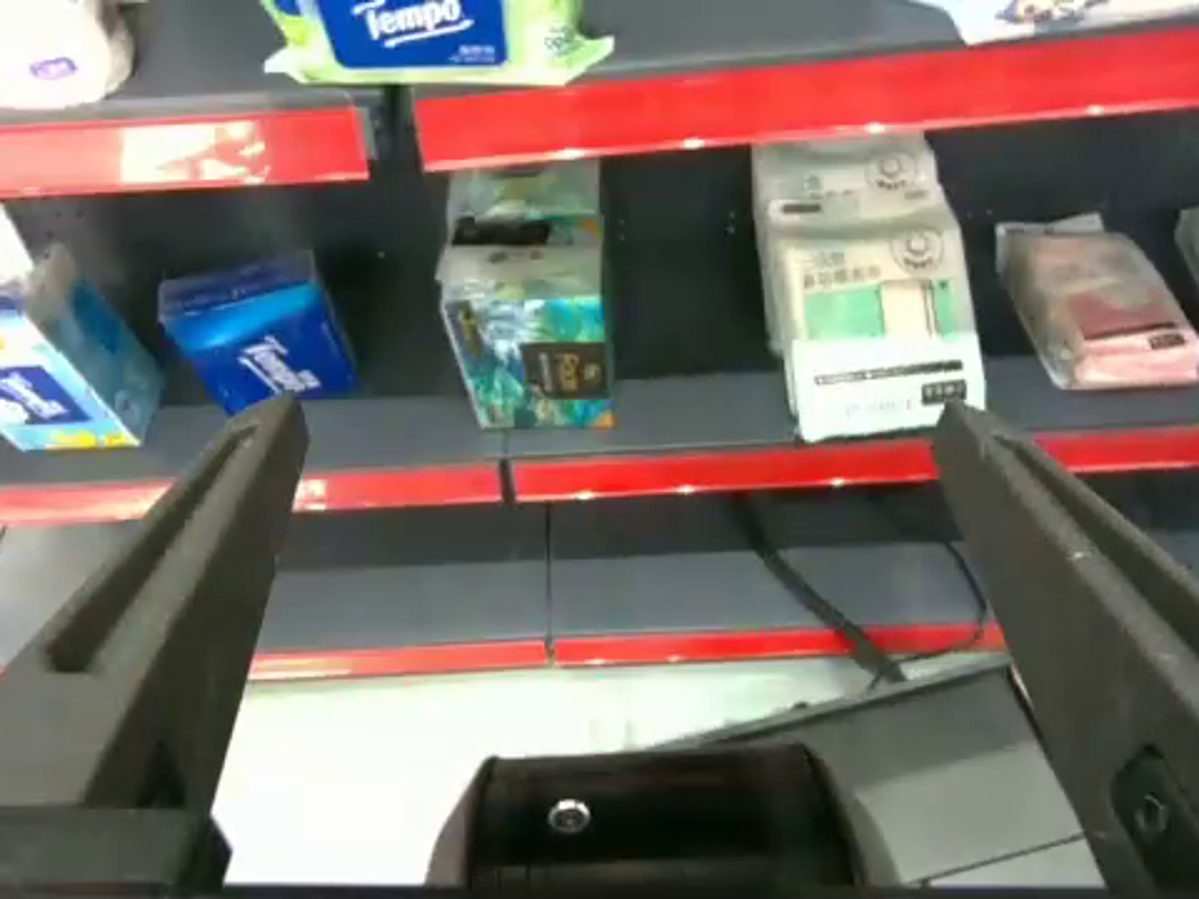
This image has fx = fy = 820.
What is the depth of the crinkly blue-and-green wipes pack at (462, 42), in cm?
45.6
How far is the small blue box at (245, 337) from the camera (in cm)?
78.8
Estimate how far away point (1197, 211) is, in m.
0.856
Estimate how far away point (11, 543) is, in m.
1.515
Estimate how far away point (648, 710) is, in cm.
116.3
